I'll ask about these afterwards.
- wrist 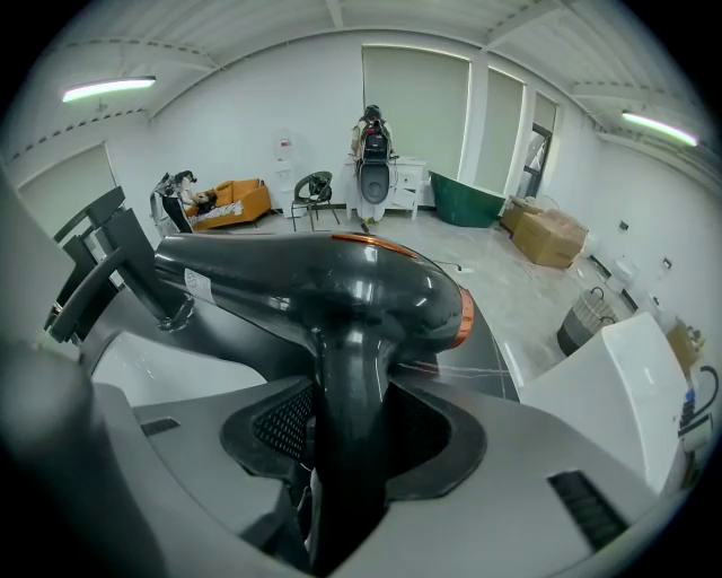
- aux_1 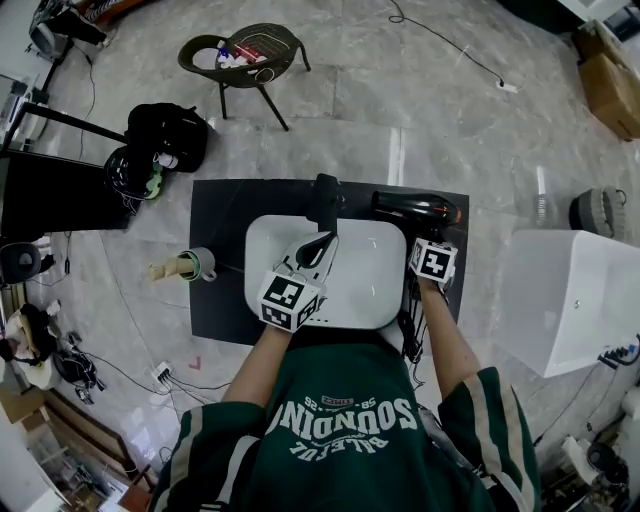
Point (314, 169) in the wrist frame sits 2.24 m from the camera.
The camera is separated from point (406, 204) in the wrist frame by 2.12 m.
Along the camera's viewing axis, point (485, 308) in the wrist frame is 1.09 m out.
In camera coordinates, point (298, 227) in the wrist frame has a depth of 2.17 m.
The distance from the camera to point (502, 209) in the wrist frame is 2.14 m.
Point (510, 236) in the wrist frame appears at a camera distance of 1.99 m.
